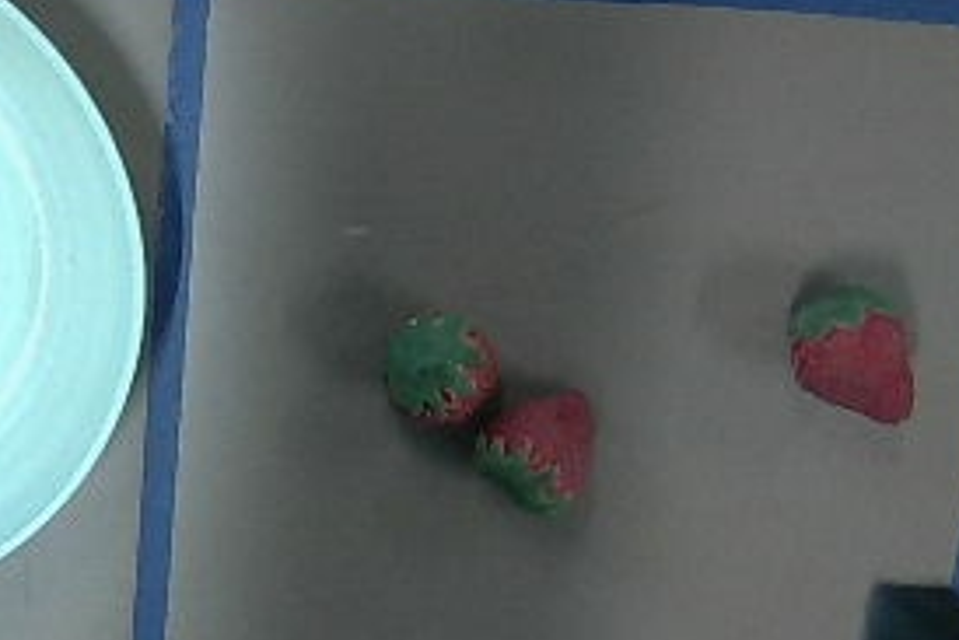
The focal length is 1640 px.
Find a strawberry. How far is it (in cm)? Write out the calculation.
Pixel: (845, 333)
Opposite edges: (850, 288), (850, 410)
Span in the image = 410 - 288 = 122 px
True span ≈ 3.3 cm
Distance from the camera = focal length × true span / span in the image = 1640 × 3.3 / 122 = 44.4 cm
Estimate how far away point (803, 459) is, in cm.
46.9
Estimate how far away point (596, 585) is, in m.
0.480
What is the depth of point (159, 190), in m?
0.452
